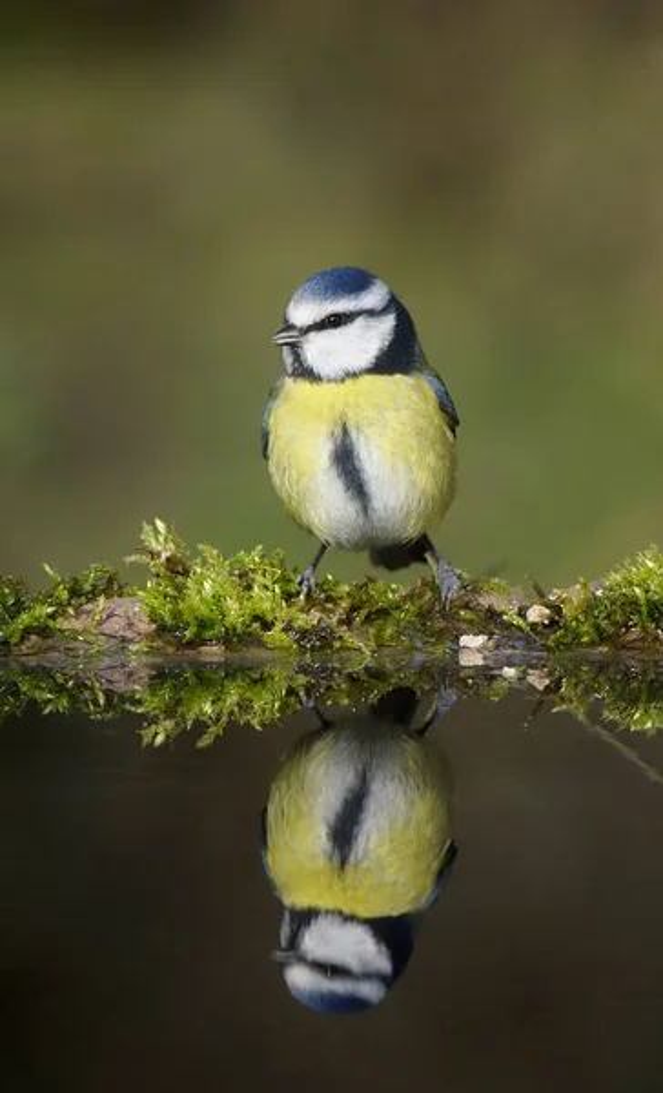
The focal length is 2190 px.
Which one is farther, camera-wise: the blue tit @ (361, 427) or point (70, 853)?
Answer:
blue tit @ (361, 427)
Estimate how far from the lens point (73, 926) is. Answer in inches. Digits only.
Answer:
13.7
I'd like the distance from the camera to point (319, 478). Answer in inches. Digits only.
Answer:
22.8
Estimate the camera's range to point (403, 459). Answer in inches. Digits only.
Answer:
22.8
